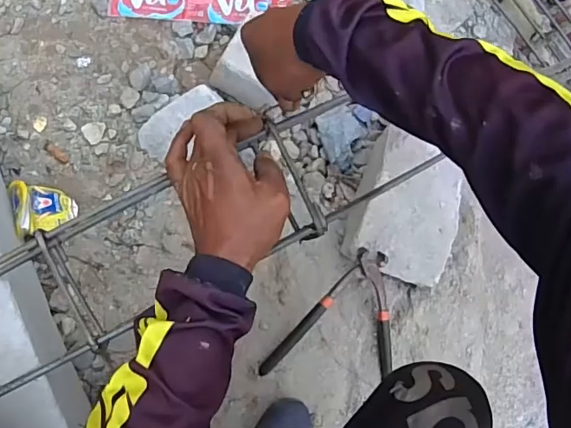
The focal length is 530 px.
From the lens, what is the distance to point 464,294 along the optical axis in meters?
0.758

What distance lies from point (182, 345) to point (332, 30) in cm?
23.6

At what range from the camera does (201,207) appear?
0.407m

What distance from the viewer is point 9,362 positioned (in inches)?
16.78

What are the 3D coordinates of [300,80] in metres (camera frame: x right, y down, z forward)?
(0.013, -0.101, 0.397)

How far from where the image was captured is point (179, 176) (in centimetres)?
43.2

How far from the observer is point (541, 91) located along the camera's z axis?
0.923 feet

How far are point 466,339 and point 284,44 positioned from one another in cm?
55.8

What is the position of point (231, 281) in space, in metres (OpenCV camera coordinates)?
(-0.040, 0.050, 0.391)

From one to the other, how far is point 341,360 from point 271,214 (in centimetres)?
39.1

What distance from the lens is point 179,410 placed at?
34.1 centimetres

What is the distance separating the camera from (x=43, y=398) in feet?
1.399

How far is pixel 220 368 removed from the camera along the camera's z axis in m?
0.377

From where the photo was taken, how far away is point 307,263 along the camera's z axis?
2.362 feet

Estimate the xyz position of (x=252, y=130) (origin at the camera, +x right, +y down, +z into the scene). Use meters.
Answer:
(-0.028, -0.073, 0.458)
